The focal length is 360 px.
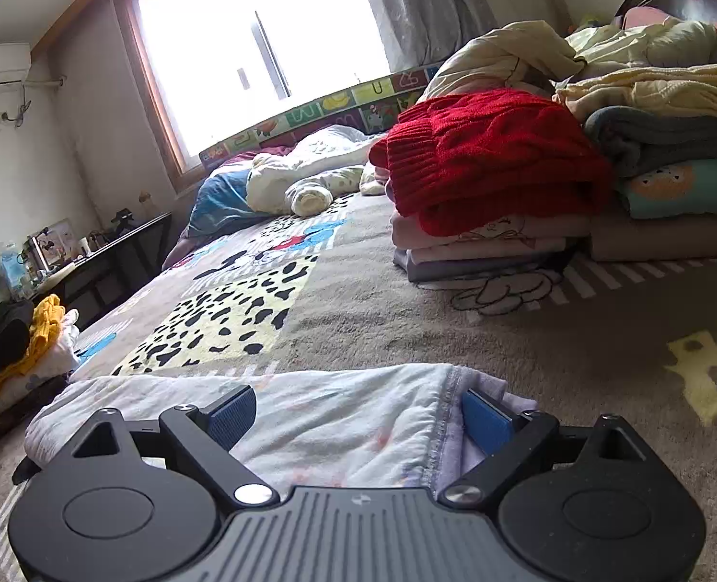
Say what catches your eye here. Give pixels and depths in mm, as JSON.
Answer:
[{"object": "cluttered desk", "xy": [75, 265], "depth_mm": 1155}, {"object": "red knit sweater", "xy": [487, 165], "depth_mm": 226}, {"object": "patterned bed cover", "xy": [363, 308], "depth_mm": 341}]

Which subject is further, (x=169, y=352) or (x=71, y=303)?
(x=71, y=303)

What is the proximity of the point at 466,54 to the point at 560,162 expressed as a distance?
39.7 centimetres

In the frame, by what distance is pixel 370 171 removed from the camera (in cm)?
100.6

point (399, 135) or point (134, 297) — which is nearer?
point (399, 135)

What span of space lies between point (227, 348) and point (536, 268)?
31.8 cm

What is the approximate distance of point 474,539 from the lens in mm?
44

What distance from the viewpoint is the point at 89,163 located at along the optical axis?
1.748 meters

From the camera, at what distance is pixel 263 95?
63.90 inches

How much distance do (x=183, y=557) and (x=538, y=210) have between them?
275mm

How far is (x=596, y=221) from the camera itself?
9.78 inches

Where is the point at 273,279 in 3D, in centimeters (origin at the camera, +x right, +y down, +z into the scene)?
(-12.6, -1.7, 52.4)

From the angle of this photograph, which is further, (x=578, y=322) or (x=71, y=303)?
(x=71, y=303)

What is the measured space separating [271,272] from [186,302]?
0.632 feet

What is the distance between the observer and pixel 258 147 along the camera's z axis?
162.9cm

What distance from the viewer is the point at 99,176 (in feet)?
5.835

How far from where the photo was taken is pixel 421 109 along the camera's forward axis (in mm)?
408

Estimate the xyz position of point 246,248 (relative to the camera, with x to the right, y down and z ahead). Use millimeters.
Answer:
(-288, -110, 883)
